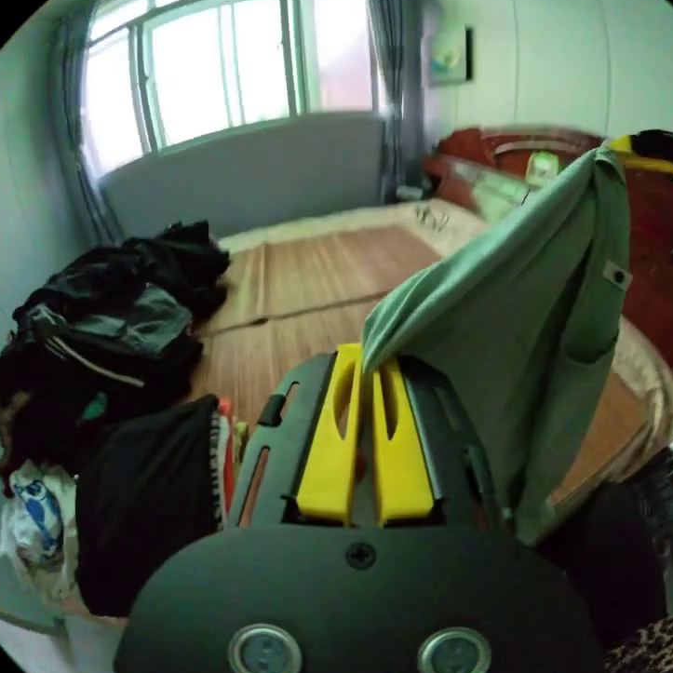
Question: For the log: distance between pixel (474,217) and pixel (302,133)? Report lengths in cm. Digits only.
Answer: 162.5

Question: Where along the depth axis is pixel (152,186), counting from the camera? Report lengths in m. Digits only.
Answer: 1.776

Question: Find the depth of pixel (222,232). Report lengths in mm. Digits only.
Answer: 2177

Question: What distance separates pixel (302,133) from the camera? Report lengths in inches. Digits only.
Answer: 74.2

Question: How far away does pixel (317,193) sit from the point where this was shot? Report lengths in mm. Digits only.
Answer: 2193

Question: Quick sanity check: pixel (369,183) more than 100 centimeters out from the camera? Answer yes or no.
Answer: yes

